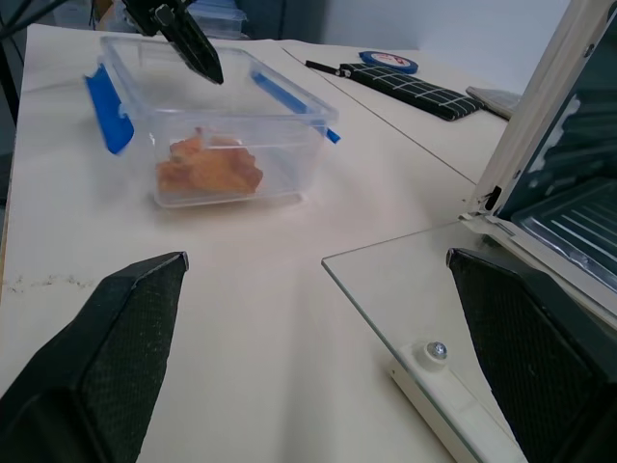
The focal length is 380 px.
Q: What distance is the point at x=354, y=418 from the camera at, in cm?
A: Approximately 17.3 centimetres.
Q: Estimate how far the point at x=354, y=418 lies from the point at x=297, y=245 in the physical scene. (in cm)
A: Estimated: 12.3 centimetres.
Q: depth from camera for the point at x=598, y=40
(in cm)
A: It's about 21.6 centimetres away.
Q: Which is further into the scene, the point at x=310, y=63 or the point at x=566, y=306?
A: Probably the point at x=310, y=63.
